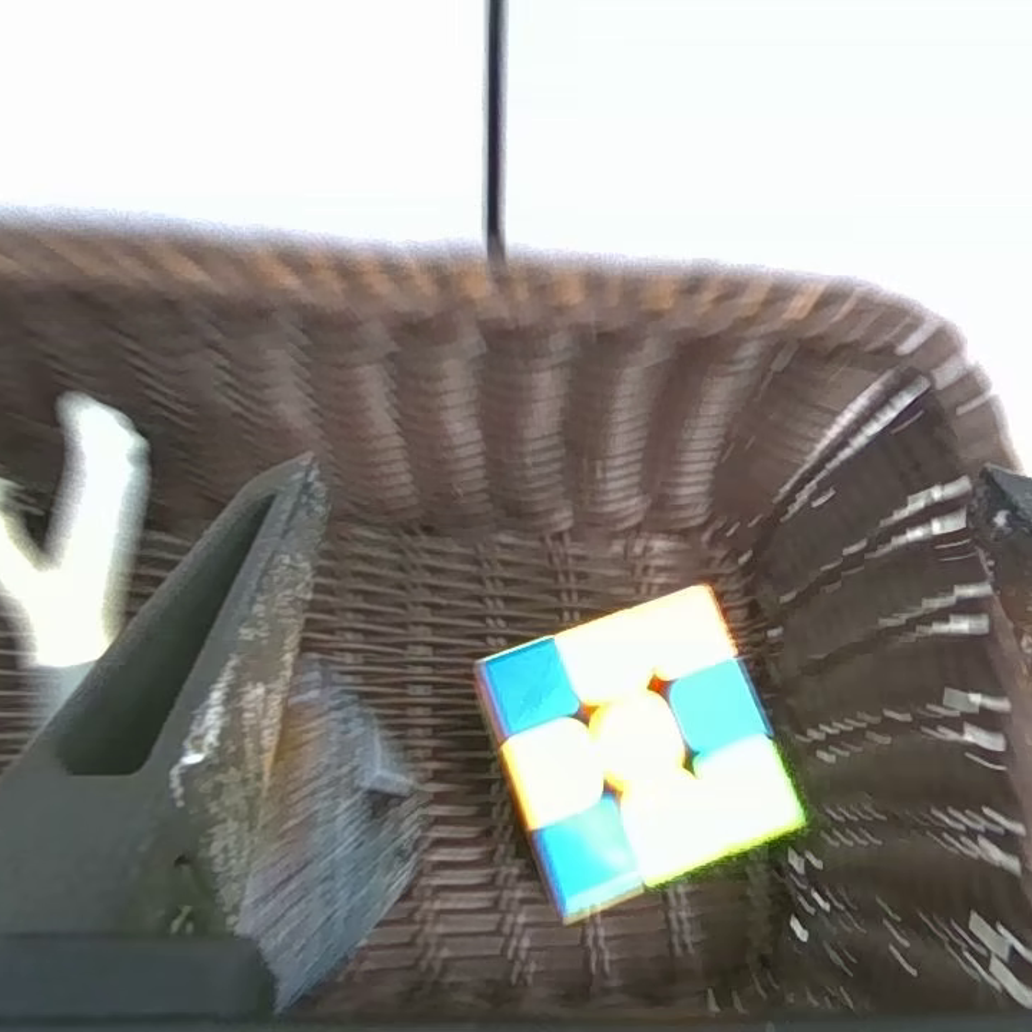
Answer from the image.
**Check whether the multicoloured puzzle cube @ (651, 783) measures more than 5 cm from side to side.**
Yes.

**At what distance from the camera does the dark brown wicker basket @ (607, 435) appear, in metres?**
0.253 m.

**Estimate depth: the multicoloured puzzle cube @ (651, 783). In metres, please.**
0.231 m.

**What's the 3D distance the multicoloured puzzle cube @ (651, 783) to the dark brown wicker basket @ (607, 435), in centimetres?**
9.2 cm.

